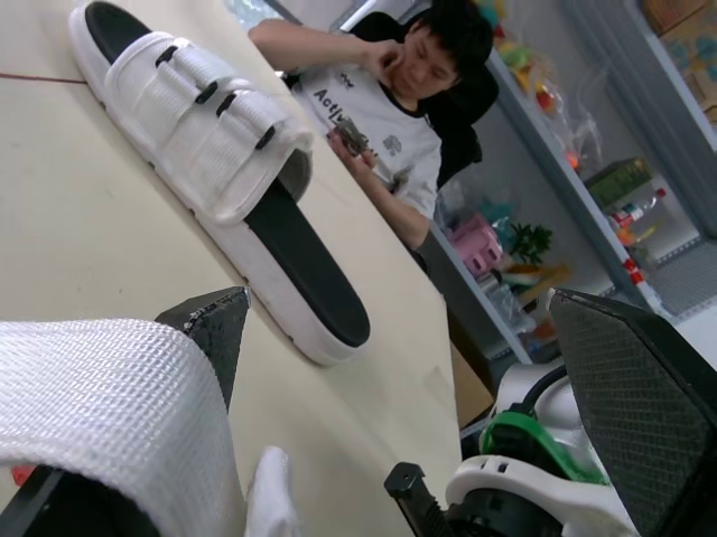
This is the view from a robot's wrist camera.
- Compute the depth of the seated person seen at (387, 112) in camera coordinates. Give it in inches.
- Estimated at 43.4 inches.
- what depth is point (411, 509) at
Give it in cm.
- Close to 16.7 centimetres.
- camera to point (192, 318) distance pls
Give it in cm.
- 7.6 centimetres from the camera.
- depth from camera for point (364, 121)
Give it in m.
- The depth is 1.075 metres.
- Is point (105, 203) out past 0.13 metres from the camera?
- yes
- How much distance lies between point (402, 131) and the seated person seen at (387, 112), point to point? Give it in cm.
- Estimated: 6.1 centimetres.
